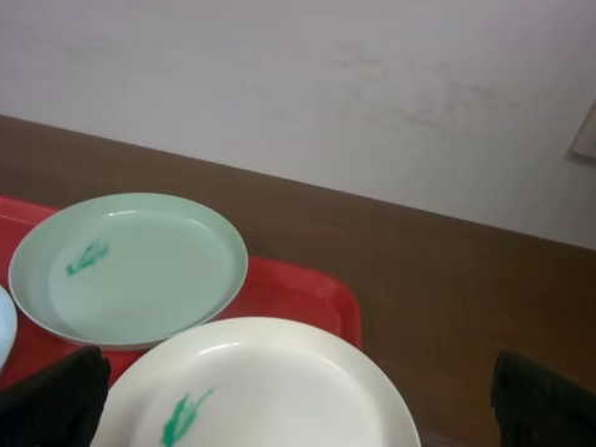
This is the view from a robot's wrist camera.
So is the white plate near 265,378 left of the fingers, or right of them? Left
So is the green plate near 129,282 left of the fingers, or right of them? Left
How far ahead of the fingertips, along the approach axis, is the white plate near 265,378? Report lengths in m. 0.141m
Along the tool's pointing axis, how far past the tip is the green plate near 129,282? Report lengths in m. 0.224m
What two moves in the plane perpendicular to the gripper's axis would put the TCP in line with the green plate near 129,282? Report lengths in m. Left by 0.147m and down by 0.122m
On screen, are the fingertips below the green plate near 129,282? Yes
